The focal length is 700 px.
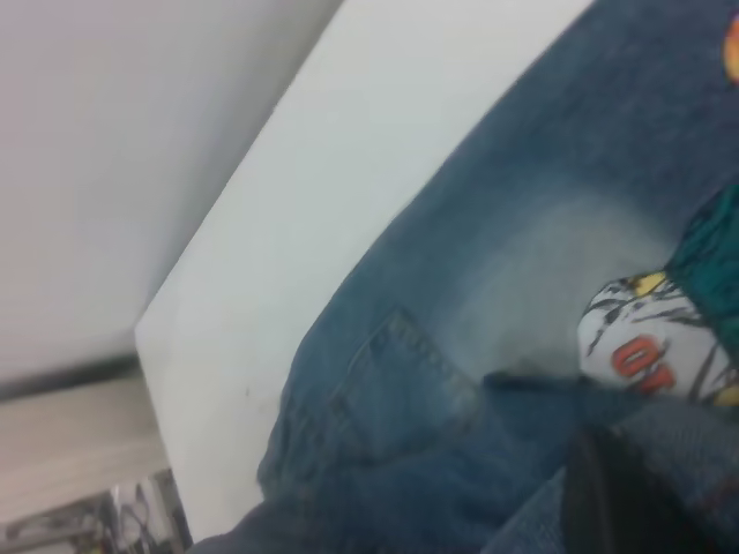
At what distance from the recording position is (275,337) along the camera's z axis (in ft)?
1.740

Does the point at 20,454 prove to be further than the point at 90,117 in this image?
Yes

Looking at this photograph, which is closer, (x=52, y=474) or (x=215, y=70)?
(x=215, y=70)

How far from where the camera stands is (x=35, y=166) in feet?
1.560

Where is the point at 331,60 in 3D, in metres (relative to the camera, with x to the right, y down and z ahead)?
(-0.018, -0.128, 0.405)

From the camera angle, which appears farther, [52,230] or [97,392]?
[97,392]

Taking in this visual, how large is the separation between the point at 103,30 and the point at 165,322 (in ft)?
1.357

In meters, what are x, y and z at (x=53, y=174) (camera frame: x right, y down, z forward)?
(-0.215, -0.075, 0.492)

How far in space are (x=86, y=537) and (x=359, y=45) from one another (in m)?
2.166

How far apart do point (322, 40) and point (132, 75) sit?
4.64 inches

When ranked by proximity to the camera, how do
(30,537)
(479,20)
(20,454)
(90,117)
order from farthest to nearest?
(30,537) → (20,454) → (90,117) → (479,20)

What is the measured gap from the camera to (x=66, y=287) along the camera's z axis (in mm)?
677

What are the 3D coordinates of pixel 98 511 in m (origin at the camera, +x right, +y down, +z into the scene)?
(-0.776, 0.672, 2.080)

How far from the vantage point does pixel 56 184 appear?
0.504m

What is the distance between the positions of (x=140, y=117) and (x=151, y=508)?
1.283 meters

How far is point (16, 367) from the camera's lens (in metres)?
0.835

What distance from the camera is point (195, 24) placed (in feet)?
1.335

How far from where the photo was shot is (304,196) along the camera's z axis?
0.458 metres

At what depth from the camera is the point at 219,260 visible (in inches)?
23.46

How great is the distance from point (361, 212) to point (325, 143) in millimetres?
53

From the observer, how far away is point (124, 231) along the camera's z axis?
610 mm

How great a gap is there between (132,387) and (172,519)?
1.996 feet

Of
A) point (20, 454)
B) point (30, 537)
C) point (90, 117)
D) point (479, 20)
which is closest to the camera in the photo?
point (479, 20)
